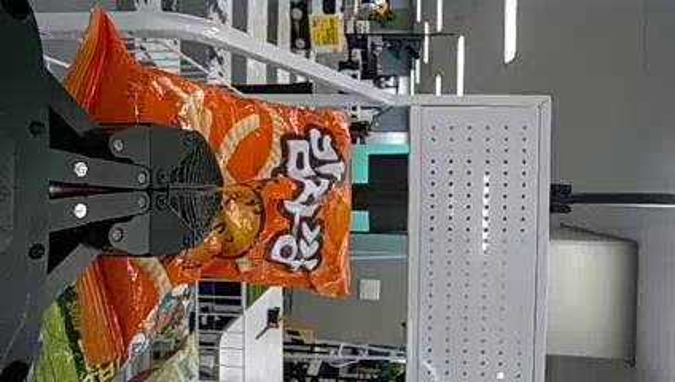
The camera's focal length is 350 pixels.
So is the spot at pixel (136, 234) further from the camera than 30 centimeters, would you say?
(1) Yes
(2) No
-> 2
Estimate the camera's range to the spot at pixel (0, 193).
(1) 17.2 centimeters
(2) 7.9 centimeters
-> 2
Is the spot at pixel (263, 144) or is the spot at pixel (64, 317) the farther one from the camera?
(1) the spot at pixel (263, 144)
(2) the spot at pixel (64, 317)
-> 2
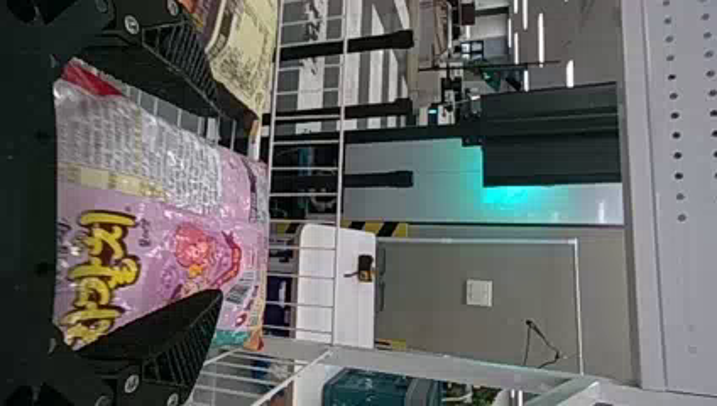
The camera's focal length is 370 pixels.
So is the spot at pixel (78, 219) further from the camera than 7.3 centimeters, would you say?
(1) Yes
(2) No
-> 1
Estimate the camera's range to the spot at pixel (65, 327).
(1) 15.5 centimeters
(2) 7.5 centimeters
-> 1
Is the spot at pixel (268, 38) or is the spot at pixel (547, 137) the farther one from the camera?
(1) the spot at pixel (268, 38)
(2) the spot at pixel (547, 137)
-> 2
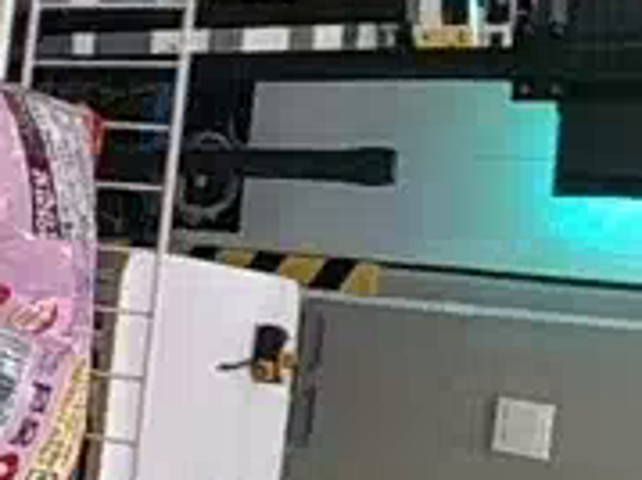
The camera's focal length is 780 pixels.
So is the spot at pixel (543, 44) further from the camera than 71 centimeters, would you say?
(1) No
(2) Yes
-> 2
Estimate the camera's range to the spot at pixel (414, 413).
(1) 190.3 centimeters
(2) 398.6 centimeters
(3) 90.8 centimeters
(4) 43.4 centimeters
-> 1
Is the spot at pixel (478, 374) or is the spot at pixel (622, 170) the farther one from the camera?
(1) the spot at pixel (478, 374)
(2) the spot at pixel (622, 170)
-> 1
